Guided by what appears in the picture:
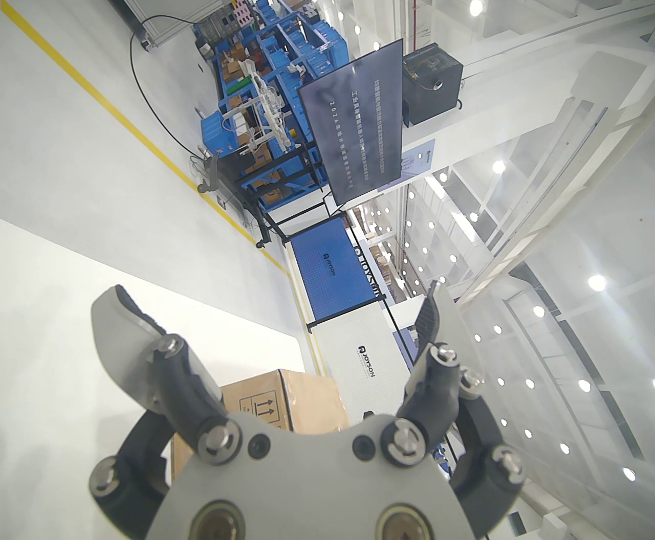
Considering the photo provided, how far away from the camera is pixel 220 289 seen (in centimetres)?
174.7

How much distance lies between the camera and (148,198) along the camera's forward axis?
1387 mm

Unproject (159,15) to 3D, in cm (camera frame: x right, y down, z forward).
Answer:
(-128.7, -217.3, 183.7)

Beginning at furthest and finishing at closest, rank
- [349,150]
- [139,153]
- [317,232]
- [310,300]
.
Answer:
[317,232], [310,300], [349,150], [139,153]

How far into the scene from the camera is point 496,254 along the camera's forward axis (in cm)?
479.5

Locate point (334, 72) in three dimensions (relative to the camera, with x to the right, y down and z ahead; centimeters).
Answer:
(15.2, -142.1, 167.0)

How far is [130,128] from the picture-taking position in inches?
57.92

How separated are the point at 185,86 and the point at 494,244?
5.694 m

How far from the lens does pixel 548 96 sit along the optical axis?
9.497ft

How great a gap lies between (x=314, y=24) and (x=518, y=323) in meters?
7.066

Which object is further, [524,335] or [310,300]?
[524,335]

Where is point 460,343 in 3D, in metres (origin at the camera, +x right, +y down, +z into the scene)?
(0.054, 0.025, 0.089)

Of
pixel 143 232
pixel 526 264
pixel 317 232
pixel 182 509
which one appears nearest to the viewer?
pixel 182 509

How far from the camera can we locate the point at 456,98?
2984 mm

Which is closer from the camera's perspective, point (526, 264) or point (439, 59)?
point (439, 59)

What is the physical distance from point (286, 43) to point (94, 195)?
4379 mm

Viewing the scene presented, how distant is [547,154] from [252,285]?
15.662ft

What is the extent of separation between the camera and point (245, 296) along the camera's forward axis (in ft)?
6.728

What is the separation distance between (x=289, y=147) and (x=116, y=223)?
6.347ft

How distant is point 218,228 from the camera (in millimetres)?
2069

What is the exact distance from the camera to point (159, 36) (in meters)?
1.955

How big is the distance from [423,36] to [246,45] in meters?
2.980

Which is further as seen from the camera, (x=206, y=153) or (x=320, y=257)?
(x=320, y=257)
